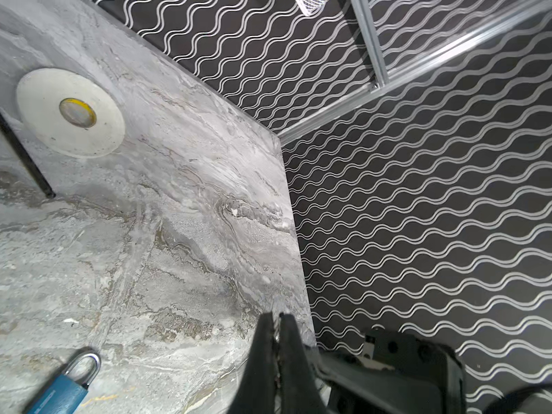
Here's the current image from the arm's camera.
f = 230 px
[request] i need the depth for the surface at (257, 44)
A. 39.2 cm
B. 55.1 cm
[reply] B. 55.1 cm
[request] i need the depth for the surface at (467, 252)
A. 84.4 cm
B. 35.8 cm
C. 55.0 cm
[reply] C. 55.0 cm
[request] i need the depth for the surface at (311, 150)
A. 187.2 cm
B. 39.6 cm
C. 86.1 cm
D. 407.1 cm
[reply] C. 86.1 cm
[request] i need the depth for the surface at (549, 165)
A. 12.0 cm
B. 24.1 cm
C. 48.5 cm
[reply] C. 48.5 cm
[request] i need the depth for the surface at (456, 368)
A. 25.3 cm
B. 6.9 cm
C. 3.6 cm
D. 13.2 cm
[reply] D. 13.2 cm
